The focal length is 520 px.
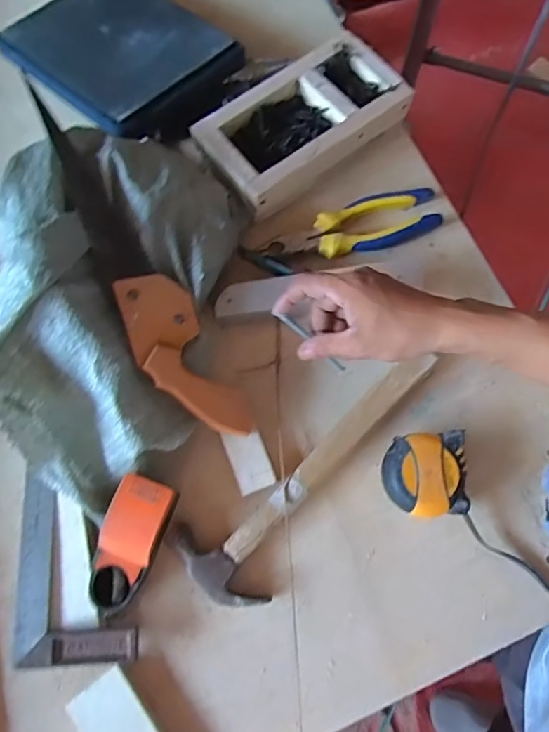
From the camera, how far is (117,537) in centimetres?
44.1

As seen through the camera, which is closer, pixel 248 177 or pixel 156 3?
pixel 248 177

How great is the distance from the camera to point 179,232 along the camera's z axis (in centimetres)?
47.9

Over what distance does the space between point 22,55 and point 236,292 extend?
0.356m

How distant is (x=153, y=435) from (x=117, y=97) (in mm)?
354

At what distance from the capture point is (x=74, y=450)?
466 millimetres

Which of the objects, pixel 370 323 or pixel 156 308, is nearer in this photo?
pixel 370 323

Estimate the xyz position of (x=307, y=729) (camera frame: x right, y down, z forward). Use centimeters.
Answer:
(2.7, 29.6, 42.1)

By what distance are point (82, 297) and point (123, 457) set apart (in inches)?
5.49

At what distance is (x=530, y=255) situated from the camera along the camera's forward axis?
63.43 inches

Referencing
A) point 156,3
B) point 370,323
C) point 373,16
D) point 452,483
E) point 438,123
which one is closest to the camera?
point 370,323

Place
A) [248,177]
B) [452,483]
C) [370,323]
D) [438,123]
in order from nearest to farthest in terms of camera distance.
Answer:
[370,323] < [452,483] < [248,177] < [438,123]

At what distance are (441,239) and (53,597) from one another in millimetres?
516

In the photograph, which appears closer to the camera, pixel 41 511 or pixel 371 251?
pixel 41 511

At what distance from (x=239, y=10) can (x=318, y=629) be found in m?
0.714

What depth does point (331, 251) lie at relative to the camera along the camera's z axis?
1.766 ft

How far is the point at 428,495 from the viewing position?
1.451 ft

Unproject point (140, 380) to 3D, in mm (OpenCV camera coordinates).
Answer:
(-116, 13, 448)

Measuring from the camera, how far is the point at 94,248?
17.73 inches

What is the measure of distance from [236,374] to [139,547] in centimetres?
18.3

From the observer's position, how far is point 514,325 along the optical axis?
38.0 cm

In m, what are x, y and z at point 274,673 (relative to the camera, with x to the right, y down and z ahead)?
(0.000, 0.270, 0.453)

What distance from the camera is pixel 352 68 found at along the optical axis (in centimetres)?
56.6
